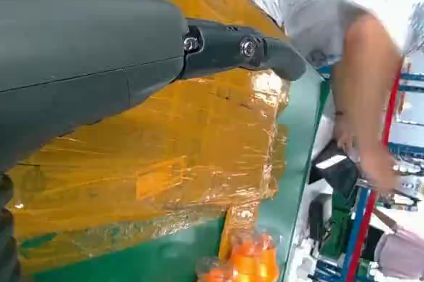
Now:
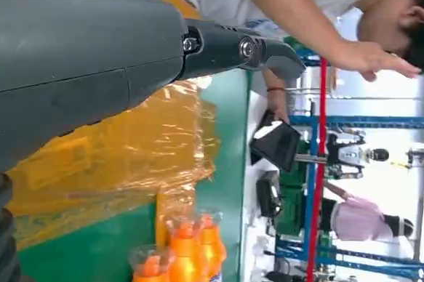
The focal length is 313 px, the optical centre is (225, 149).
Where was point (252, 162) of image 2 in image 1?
[310, 182]
